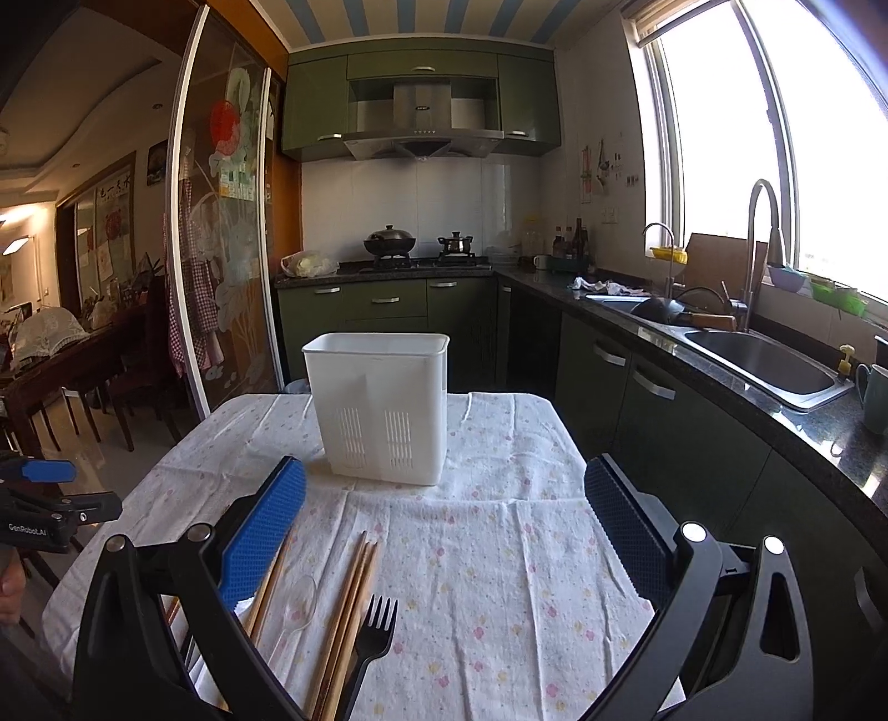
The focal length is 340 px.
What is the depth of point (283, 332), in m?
1.90
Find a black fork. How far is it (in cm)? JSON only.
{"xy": [374, 636], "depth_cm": 19.2}
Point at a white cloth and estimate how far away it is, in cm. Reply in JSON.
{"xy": [522, 612], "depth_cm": 21.2}
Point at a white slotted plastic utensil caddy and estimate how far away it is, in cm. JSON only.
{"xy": [377, 386], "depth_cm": 32.4}
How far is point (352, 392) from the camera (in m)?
0.33
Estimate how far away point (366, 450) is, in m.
0.36
